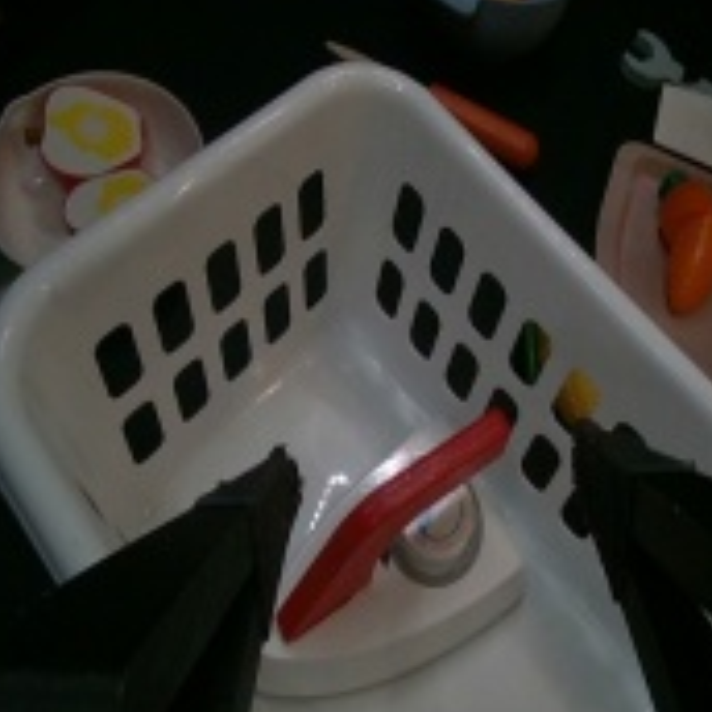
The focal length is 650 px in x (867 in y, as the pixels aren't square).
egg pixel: (84, 146)
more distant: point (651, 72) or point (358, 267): point (651, 72)
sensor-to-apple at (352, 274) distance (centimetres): Not in this picture.
